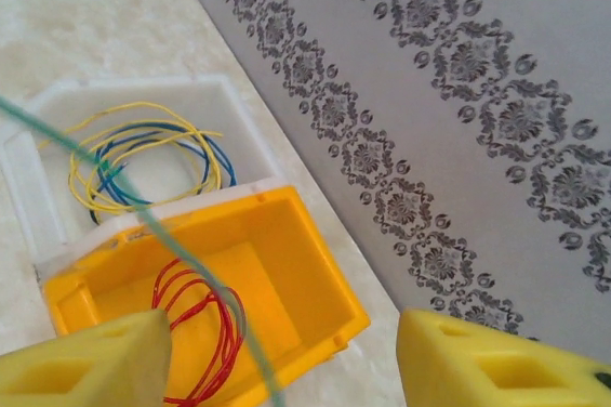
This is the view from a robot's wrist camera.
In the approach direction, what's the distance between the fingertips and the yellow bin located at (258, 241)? The yellow bin located at (258, 241) is 0.236 m ahead.
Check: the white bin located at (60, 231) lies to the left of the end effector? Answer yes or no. Yes.
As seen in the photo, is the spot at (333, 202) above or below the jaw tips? The spot at (333, 202) appears above the jaw tips in the photo.
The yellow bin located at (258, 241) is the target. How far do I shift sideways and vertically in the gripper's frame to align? In the end effector's frame, pointing the fingers straight at the yellow bin located at (258, 241) calls for a shift of 0.020 m to the left and 0.143 m down.
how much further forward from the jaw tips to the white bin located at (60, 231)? Estimated 0.158 m.
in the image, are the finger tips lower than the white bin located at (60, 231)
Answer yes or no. Yes.
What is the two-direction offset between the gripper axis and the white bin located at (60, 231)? Aligning the claw with the white bin located at (60, 231) in the end effector's frame takes 0.142 m to the left and 0.080 m down.
